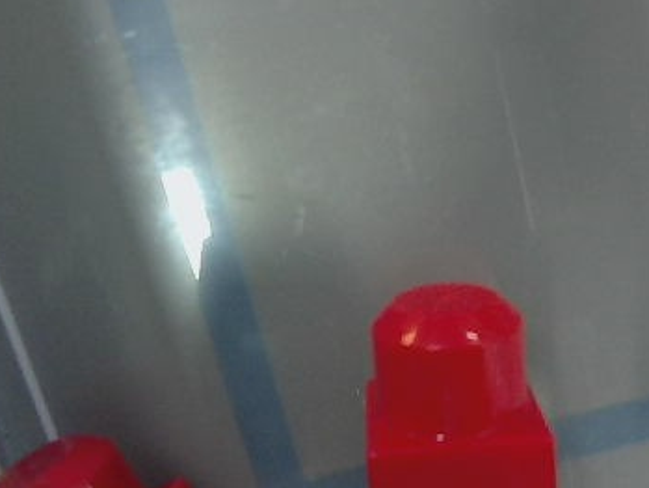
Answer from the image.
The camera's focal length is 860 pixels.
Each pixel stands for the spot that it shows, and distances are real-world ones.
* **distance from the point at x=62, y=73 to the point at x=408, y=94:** 6.4 centimetres
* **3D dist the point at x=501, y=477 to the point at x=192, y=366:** 6.9 centimetres
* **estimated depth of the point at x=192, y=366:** 17.7 centimetres
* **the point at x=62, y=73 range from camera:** 16.5 centimetres
